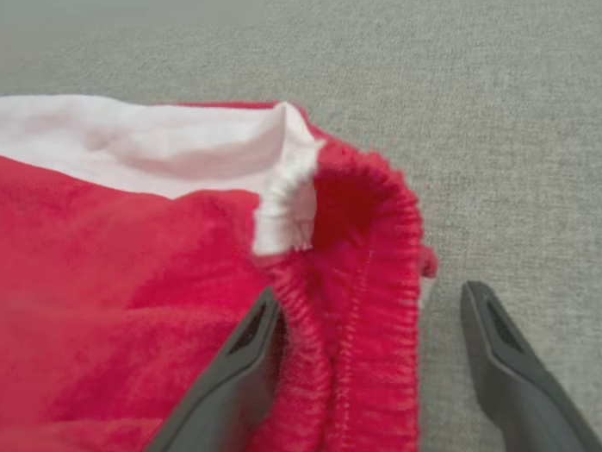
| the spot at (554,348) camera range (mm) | 88 |
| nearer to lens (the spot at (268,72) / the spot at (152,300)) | spot at (152,300) |
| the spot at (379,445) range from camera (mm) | 75 |
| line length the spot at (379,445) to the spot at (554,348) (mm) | 48 |
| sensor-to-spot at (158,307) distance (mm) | 109 |
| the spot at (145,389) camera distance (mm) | 99 |
